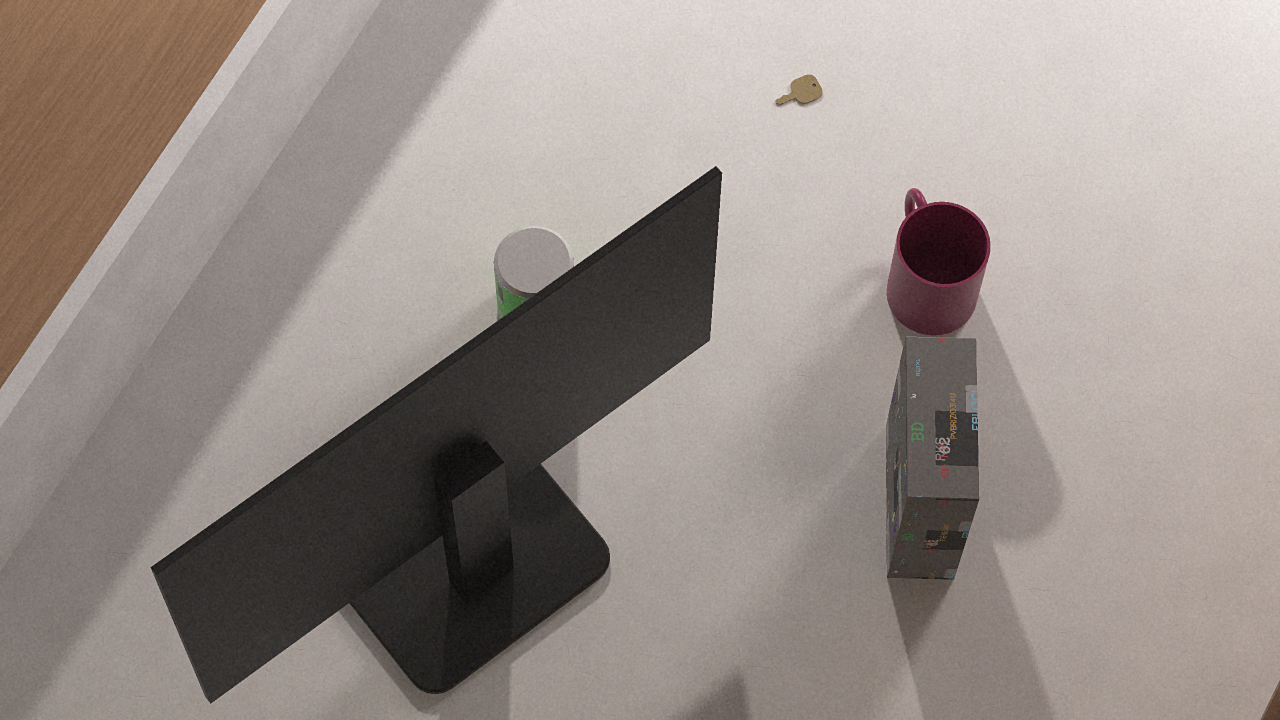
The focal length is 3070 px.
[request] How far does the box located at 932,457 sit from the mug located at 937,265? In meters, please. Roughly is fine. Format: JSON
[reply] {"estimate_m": 0.3}
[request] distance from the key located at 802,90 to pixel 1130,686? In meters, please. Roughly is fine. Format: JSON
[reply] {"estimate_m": 0.7}
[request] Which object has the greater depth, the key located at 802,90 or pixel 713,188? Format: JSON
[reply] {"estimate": "key located at 802,90"}
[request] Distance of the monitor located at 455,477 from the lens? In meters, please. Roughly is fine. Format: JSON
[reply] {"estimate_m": 2.6}
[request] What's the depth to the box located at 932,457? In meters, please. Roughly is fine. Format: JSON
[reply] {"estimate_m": 2.6}
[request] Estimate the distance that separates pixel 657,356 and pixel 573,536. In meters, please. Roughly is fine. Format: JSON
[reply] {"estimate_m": 0.2}
